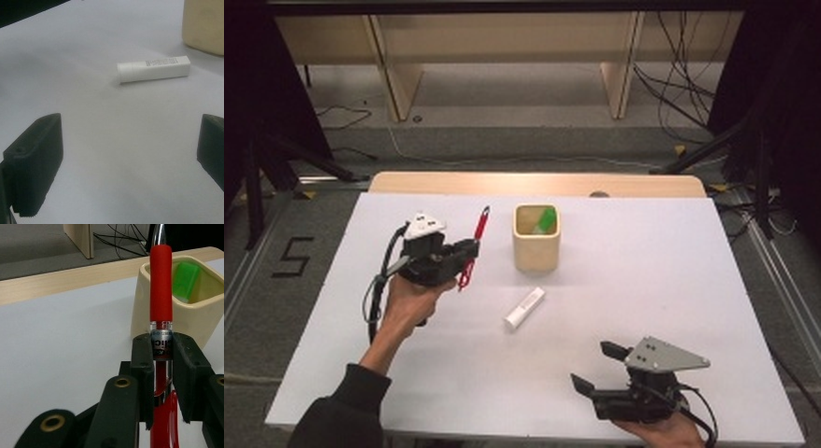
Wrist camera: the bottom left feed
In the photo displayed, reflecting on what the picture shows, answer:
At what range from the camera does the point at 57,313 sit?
32.2 centimetres

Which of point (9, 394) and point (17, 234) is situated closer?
point (9, 394)

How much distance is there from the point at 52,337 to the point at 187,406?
245 mm

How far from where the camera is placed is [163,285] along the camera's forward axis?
0.085 m

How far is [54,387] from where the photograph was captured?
0.786 ft

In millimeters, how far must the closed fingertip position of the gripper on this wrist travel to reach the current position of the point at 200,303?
88

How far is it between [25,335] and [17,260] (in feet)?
5.630

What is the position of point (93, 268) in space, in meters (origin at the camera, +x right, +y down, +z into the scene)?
(-0.038, -0.148, 0.455)

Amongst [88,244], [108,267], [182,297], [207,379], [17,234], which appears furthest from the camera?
[17,234]

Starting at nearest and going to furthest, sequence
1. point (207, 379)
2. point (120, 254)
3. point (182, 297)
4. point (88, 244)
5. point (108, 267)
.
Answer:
point (207, 379) → point (182, 297) → point (108, 267) → point (88, 244) → point (120, 254)

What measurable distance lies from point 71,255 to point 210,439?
78.81 inches

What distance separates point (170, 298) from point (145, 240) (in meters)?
2.299

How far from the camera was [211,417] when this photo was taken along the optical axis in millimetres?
63

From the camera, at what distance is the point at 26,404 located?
8.90 inches

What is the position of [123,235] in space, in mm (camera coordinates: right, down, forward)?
(132, -1089, 2199)

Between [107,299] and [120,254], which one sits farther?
[120,254]

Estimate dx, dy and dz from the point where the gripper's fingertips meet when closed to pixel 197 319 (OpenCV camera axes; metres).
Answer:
(0.053, -0.023, 0.072)

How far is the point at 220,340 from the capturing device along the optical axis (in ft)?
0.962

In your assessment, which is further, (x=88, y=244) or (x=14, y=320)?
(x=88, y=244)

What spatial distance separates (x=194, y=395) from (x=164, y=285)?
1.83 inches

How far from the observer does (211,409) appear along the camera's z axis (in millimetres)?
63

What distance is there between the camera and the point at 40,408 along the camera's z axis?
224mm

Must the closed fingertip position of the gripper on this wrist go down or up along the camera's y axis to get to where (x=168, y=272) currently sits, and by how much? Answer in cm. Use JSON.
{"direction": "up", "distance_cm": 3.5}

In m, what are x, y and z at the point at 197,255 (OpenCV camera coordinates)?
(0.235, -0.223, 0.527)

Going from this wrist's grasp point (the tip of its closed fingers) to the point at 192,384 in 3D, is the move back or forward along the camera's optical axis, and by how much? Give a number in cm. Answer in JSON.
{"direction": "back", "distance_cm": 4.4}

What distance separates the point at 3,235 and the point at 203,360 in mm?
2404

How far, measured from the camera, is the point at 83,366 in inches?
10.19
